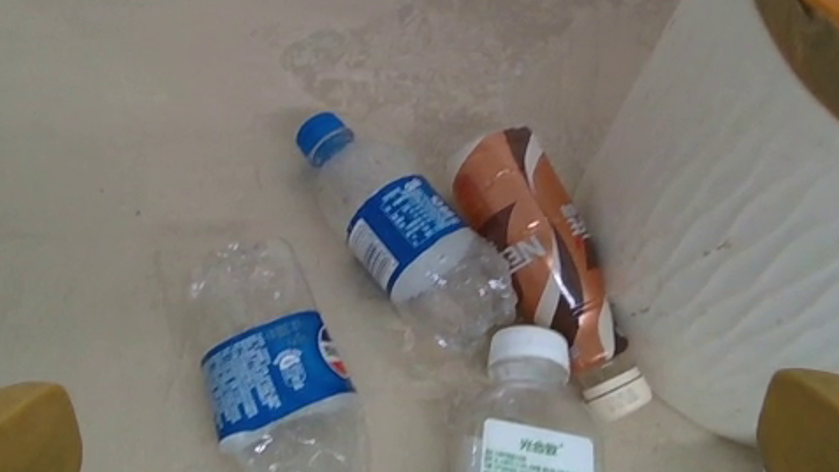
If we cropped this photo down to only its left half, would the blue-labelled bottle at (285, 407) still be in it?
yes
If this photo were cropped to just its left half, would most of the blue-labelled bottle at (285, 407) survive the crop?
yes
